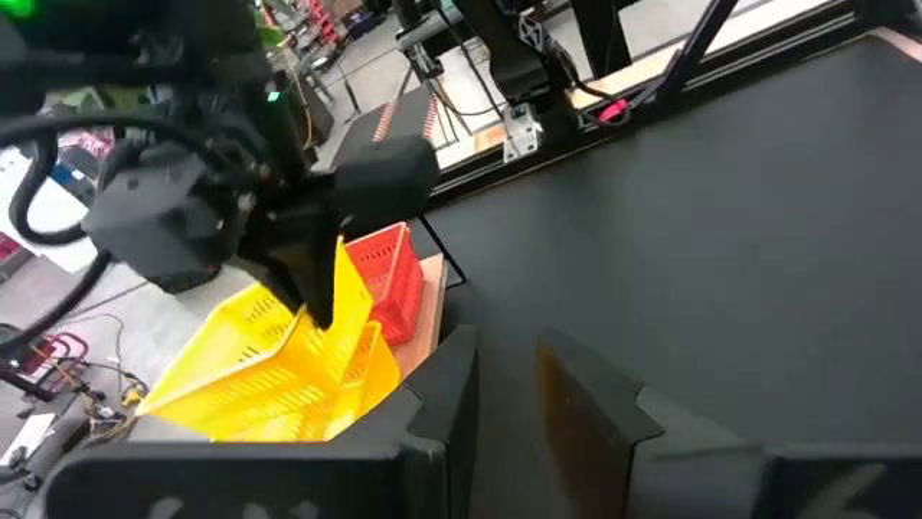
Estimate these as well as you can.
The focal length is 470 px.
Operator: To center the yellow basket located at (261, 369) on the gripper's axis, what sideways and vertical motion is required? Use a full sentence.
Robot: The alignment correction needed for the yellow basket located at (261, 369) in the gripper's frame is 5.1 in to the left and 3.7 in down.
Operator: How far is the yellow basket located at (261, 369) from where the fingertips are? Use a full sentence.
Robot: The distance from the fingertips to the yellow basket located at (261, 369) is 8.3 in.
